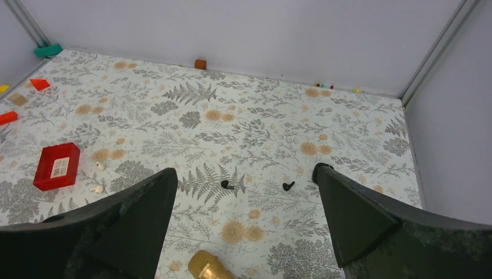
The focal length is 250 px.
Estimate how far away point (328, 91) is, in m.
0.729
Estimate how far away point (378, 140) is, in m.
0.622
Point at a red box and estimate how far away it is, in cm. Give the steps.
Location: (57, 153)
Edges: (39, 163), (76, 169)
Span in pixels = √((76 − 39)² + (169 − 163)²) = 37 px
Real span ≈ 7.7 cm
Depth = focal length × real span / span in pixels = 250 × 7.7 / 37 = 52.0 cm
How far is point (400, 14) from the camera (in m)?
0.569
